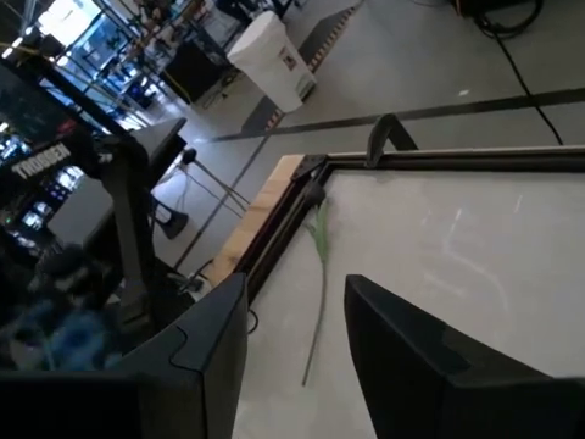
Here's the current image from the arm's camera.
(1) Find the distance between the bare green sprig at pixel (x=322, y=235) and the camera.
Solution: 24.4 inches
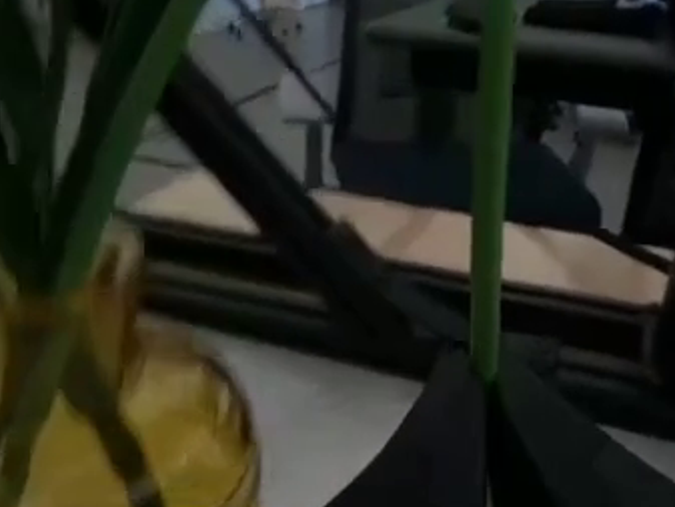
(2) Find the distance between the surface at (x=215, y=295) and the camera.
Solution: 12.6 inches
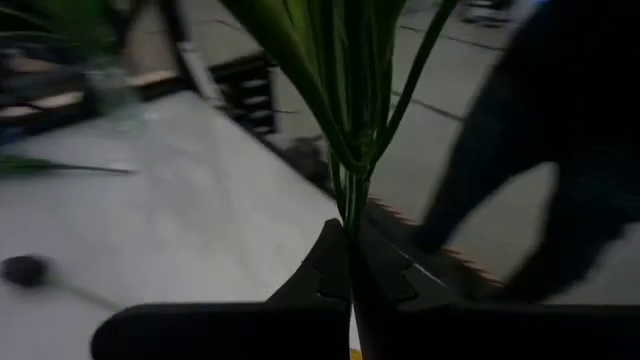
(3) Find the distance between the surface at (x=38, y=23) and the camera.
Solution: 19.6 inches
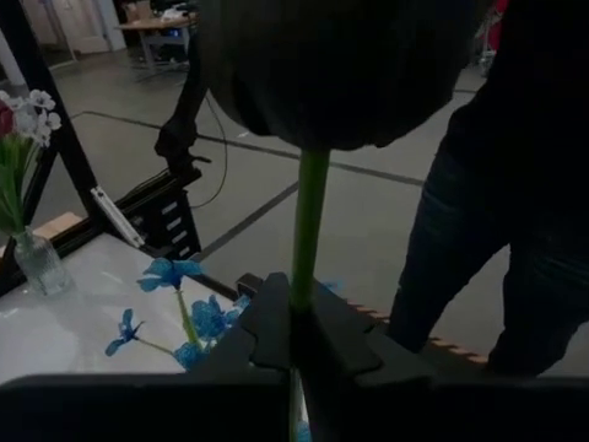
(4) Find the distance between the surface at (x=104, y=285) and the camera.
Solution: 27.0 inches
